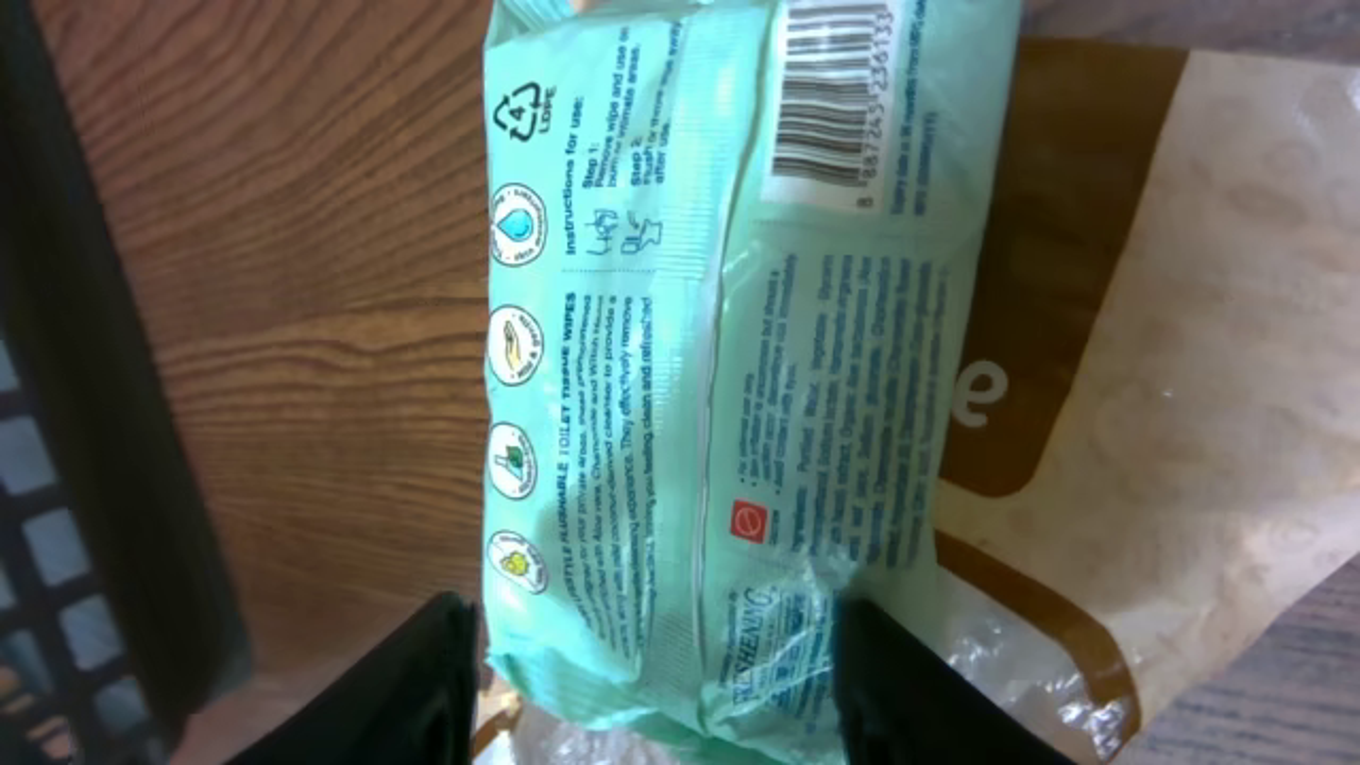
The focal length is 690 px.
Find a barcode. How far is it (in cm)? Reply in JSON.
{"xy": [838, 39], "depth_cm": 7.7}
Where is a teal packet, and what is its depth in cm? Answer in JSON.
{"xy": [744, 141], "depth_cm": 8.3}
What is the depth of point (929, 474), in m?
0.086
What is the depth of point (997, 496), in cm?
9.7
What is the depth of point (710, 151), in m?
0.085
